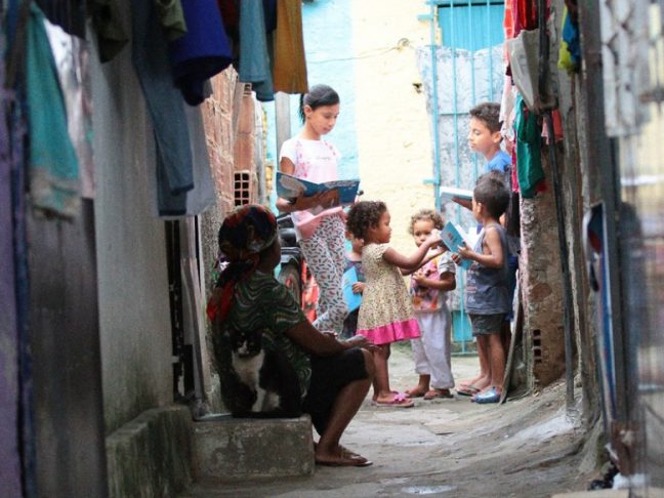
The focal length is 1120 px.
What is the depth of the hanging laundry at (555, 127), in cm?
582.4
